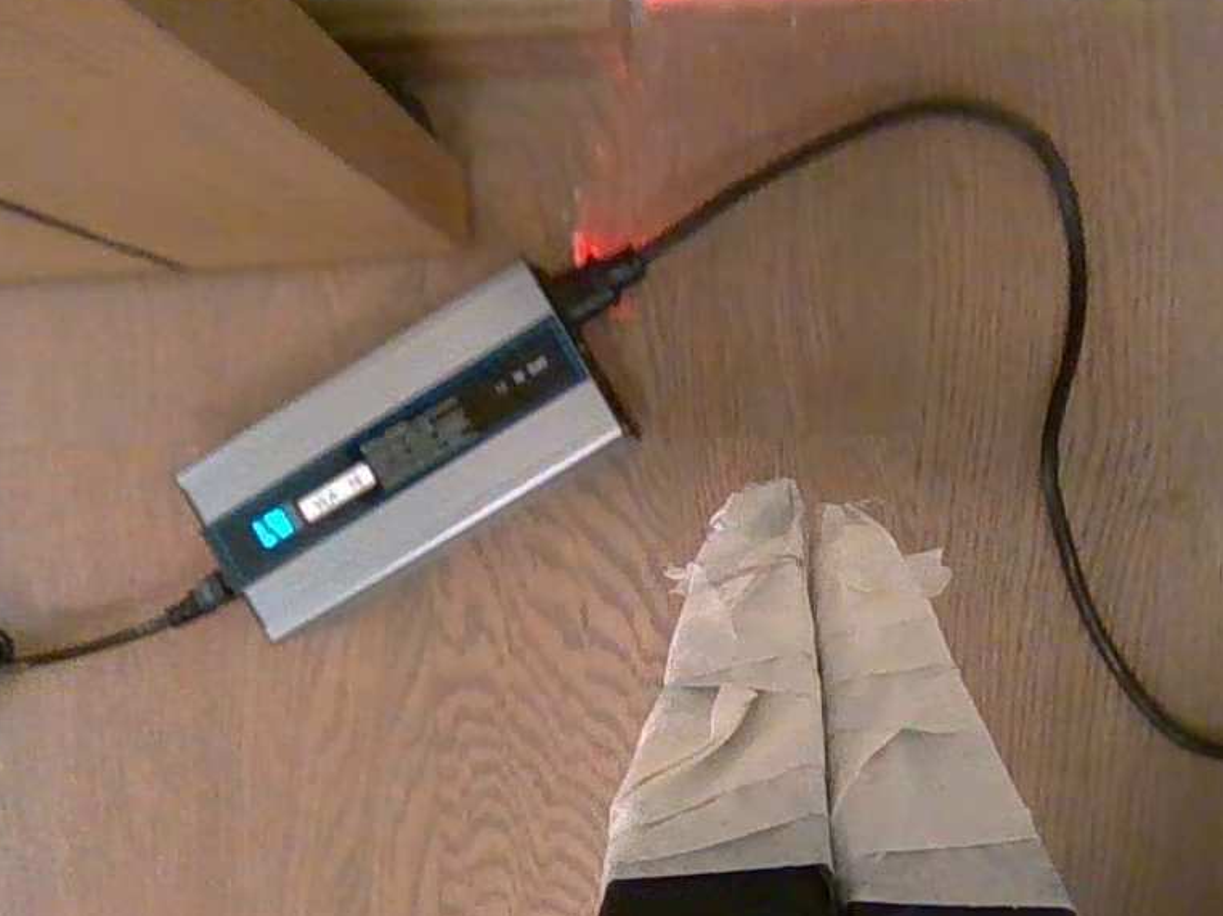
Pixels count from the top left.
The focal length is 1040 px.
(1) Find the true width of the grey charger box.
a) 27.0 cm
b) 16.8 cm
c) 10.4 cm
Solution: c
(2) Guess how far the grey charger box is from the lens.
a) 53.5 cm
b) 92.1 cm
c) 31.1 cm
Solution: a
(3) longest dimension the grey charger box
a) 22.3 cm
b) 107.5 cm
c) 37.7 cm
d) 63.7 cm
Solution: a
